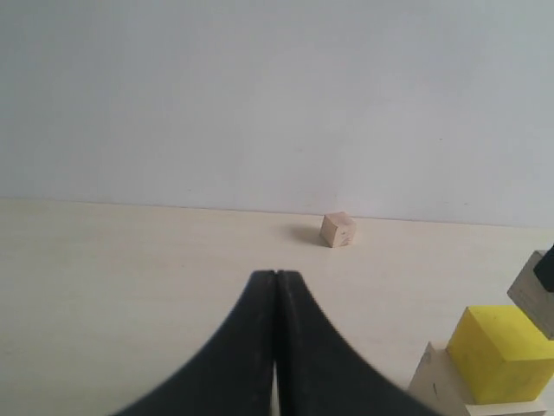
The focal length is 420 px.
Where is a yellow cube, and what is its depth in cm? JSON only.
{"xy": [503, 357], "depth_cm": 34.7}
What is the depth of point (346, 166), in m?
0.724
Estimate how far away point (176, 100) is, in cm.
63.3
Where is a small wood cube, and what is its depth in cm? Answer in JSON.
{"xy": [338, 227], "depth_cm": 66.9}
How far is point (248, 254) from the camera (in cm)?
64.3
